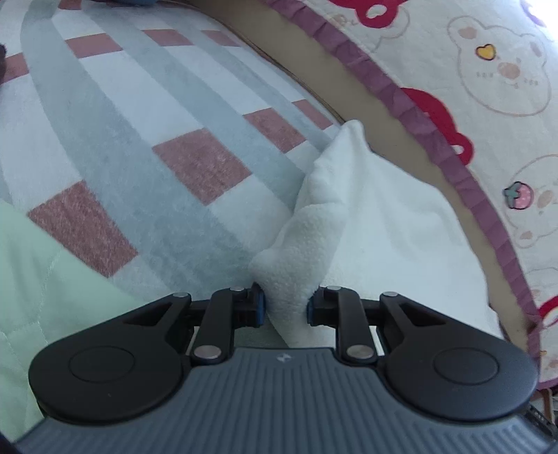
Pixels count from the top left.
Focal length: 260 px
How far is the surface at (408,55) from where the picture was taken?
36.3 centimeters.

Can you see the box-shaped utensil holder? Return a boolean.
False

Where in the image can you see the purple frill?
(427,138)

